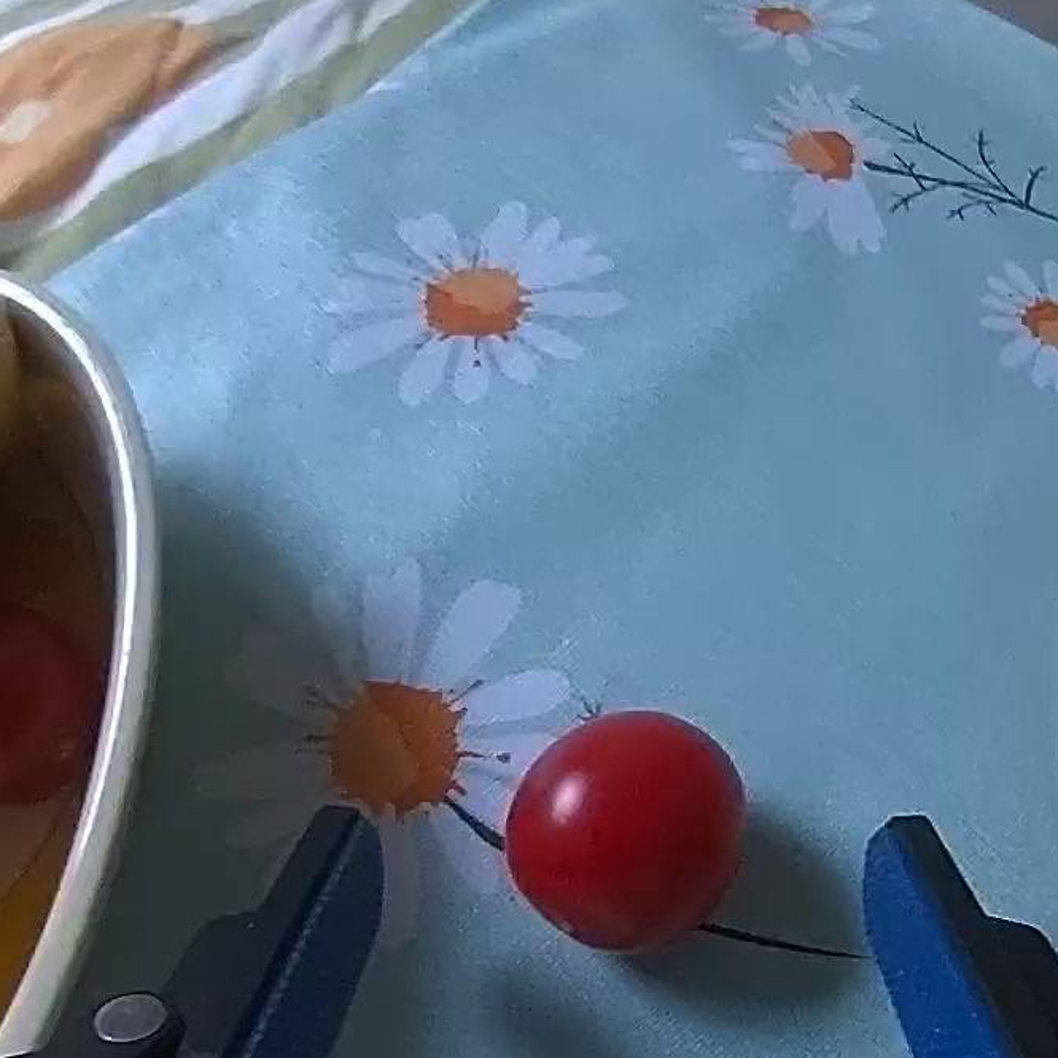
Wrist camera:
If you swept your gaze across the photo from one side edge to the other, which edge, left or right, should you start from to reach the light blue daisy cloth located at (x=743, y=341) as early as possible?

Right.

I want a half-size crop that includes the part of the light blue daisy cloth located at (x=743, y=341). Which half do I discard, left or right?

Left.

